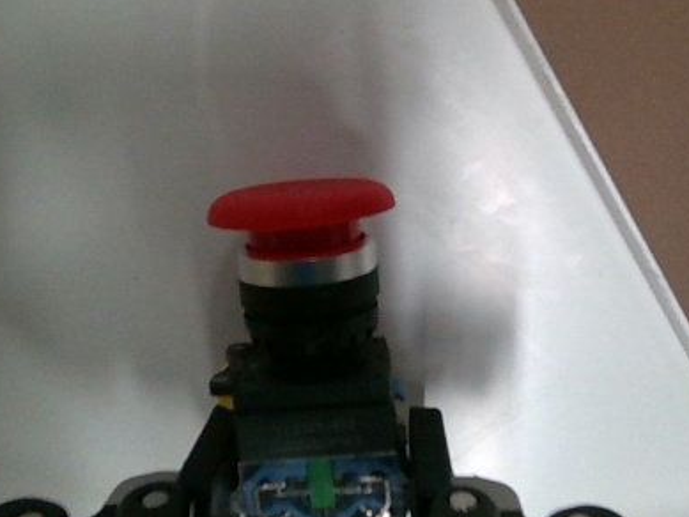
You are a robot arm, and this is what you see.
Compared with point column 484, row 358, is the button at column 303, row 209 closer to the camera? yes
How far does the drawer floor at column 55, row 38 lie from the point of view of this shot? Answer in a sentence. From the viewpoint of this photo, the drawer floor at column 55, row 38 is 6.2 inches away.
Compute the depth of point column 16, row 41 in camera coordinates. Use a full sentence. The camera's distance to point column 16, row 41 comes out to 6.3 inches.
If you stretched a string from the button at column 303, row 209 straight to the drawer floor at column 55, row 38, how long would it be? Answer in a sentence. The segment joining the button at column 303, row 209 and the drawer floor at column 55, row 38 has a length of 2.9 inches.
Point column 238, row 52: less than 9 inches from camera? yes
